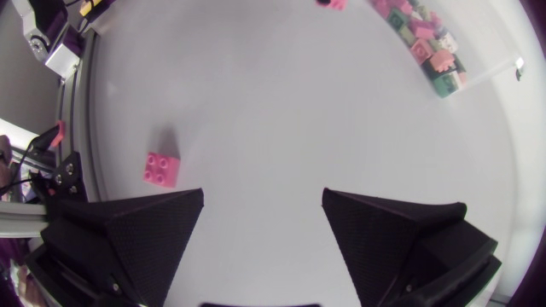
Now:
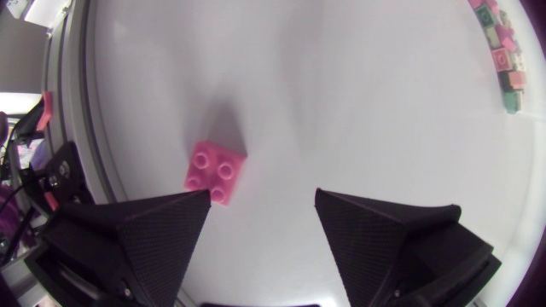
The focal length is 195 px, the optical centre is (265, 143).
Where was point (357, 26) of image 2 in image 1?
[247, 71]
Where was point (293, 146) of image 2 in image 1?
[202, 153]
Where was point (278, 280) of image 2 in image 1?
[207, 265]
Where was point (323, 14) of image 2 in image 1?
[224, 70]
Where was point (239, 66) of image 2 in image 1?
[174, 110]
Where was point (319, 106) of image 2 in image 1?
[218, 127]
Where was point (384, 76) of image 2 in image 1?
[265, 100]
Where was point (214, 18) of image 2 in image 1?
[163, 82]
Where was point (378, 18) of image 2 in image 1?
[264, 61]
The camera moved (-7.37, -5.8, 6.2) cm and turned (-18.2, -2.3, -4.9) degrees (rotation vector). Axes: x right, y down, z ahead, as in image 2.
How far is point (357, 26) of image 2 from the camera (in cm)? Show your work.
Same point in image 1: (247, 71)
Lens distortion: too large to triangulate
Estimated depth ≈ 11.6 cm
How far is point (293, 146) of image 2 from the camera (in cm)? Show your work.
Same point in image 1: (202, 153)
Lens distortion: small
Without the rotation = (202, 153) rotated by (18.2, 2.3, 4.9) degrees = (210, 85)
Shift in x = 210 - 293 = -83 px
Pixels from centre = 210 - 265 = -55 px
Depth = (focal length × move right - pixels from centre × move ahead) / shift = (195 × (-7.37) - (-55) × 6.2) / (-83) = (-1437.15 - (-341)) / (-83) = -1096.15 / (-83) = 13.2 cm
